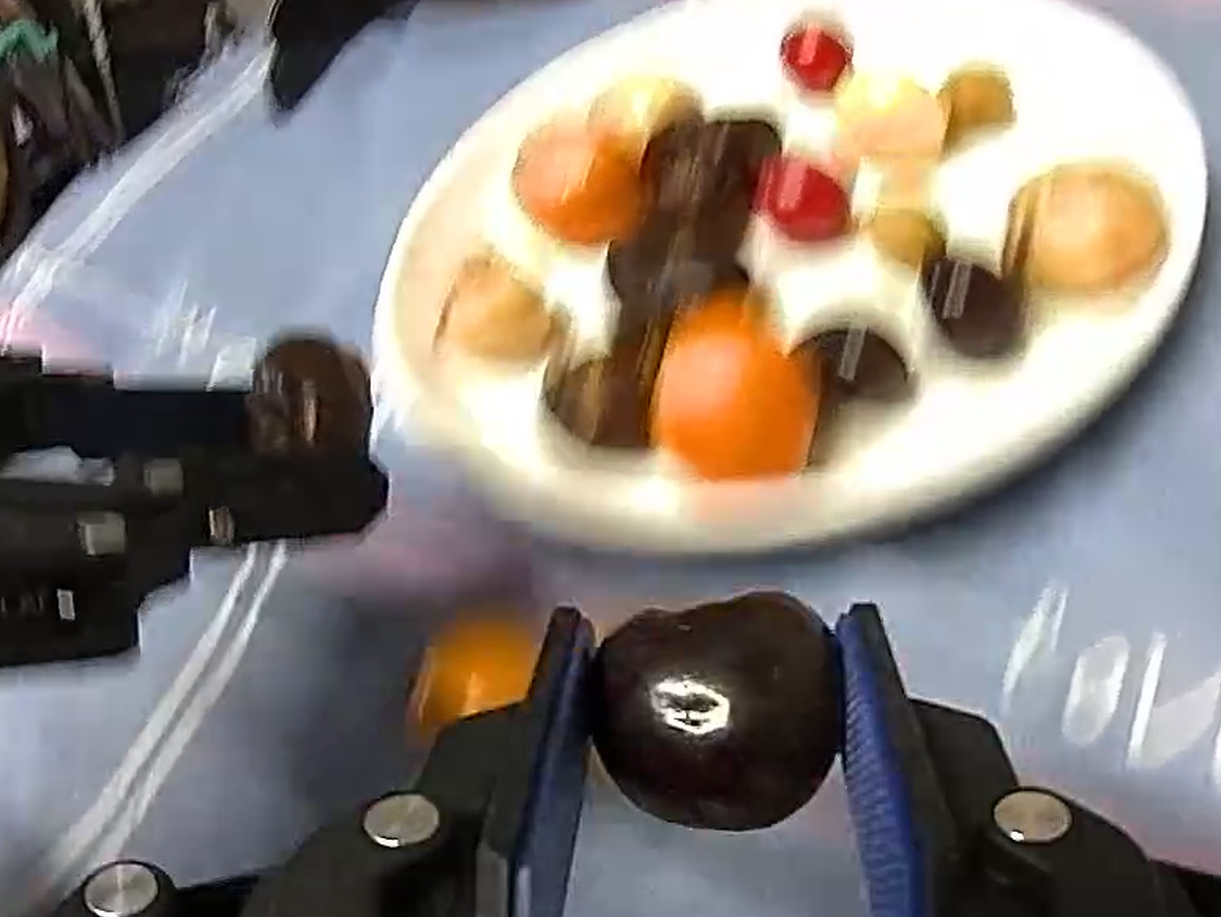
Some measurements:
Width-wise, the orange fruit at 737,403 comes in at 3.7 cm.
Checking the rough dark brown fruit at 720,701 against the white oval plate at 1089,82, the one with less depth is the rough dark brown fruit.
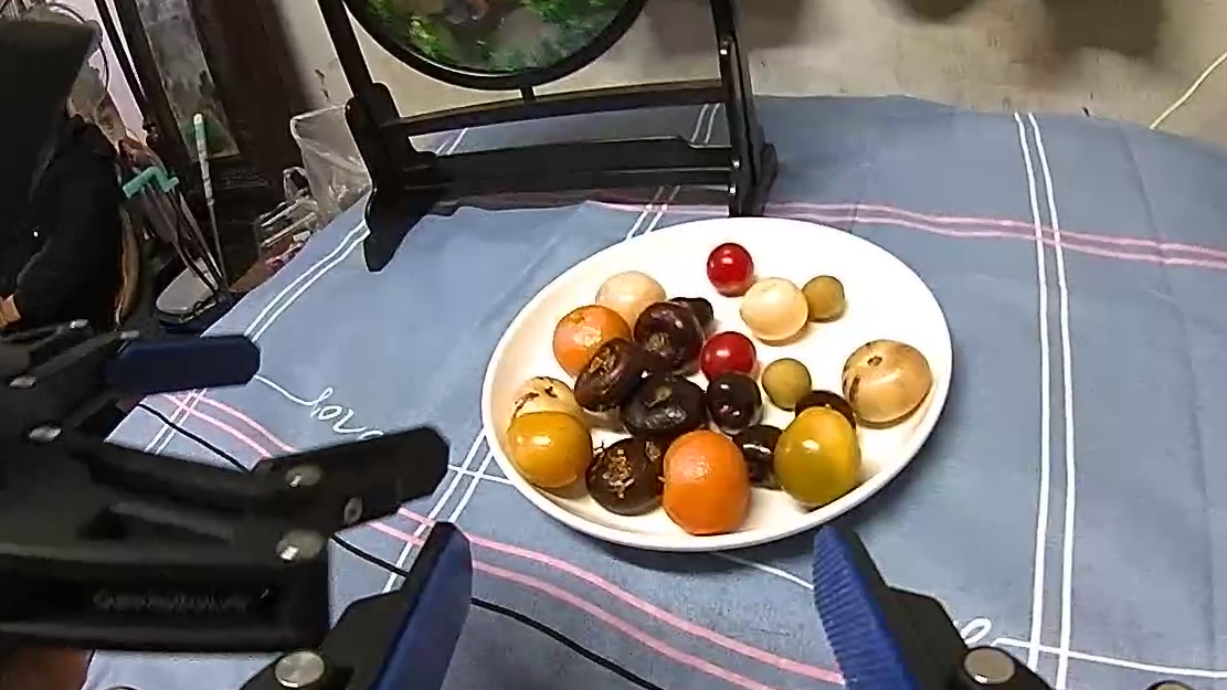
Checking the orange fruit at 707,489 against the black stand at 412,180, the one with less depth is the orange fruit.
